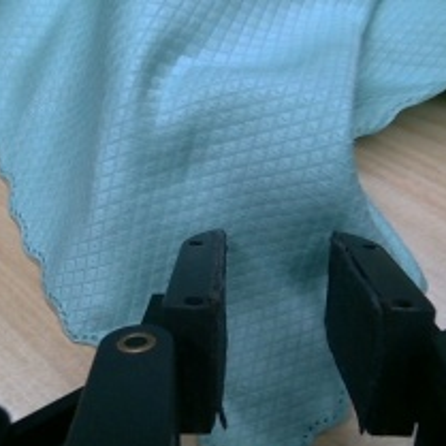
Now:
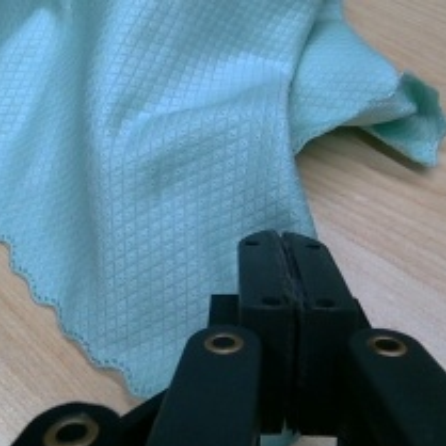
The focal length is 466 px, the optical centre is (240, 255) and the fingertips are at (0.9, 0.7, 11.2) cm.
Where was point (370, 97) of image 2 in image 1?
out of view
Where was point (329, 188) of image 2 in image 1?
[423, 163]
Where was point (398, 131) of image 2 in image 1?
out of view
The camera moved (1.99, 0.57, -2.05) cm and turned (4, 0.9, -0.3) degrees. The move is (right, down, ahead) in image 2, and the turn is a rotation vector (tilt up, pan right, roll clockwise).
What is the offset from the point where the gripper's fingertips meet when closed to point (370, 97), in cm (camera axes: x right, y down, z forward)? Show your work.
In image 1: out of view, so can't triangulate
Estimated depth ≈ 13.8 cm
Right of the camera = (x − centre x) × depth / focal length = (370 − 240) × 13.8 / 466 = 3.8 cm
Down from the camera = (y − centre y) × depth / focal length = (97 − 255) × 13.8 / 466 = -4.7 cm
Offset = (right, down, depth) − fingertips = (3.8, -4.7, 13.8) − (0.9, 0.7, 11.2) = (2.9, -5.4, 2.6) cm
Between the fingers? no
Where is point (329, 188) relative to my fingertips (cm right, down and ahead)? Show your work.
In image 1: (423, 163)
Lens distortion: small
Corrected for the turn = (423, 163) rotated by (-4, -0.9, 0.3) degrees = (413, 198)
Shift in x = 413 − 329 = 84 px
Pixels from centre = 413 − 240 = 173 px
Depth = (focal length × move right − pixels from centre × move ahead) / shift = (466 × 1.99 − 173 × (-2.05)) / 84 = (927.34 − (-354.65)) / 84 = 1281.99 / 84 = 15.3 cm
Right of the camera = (x − centre x) × depth / focal length = (329 − 240) × 15.3 / 466 = 2.9 cm
Down from the camera = (y − centre y) × depth / focal length = (188 − 255) × 15.3 / 466 = -2.2 cm
Offset = (right, down, depth) − fingertips = (2.9, -2.2, 15.3) − (0.9, 0.7, 11.2) = (2.0, -2.9, 4.1) cm
Between the fingers? no
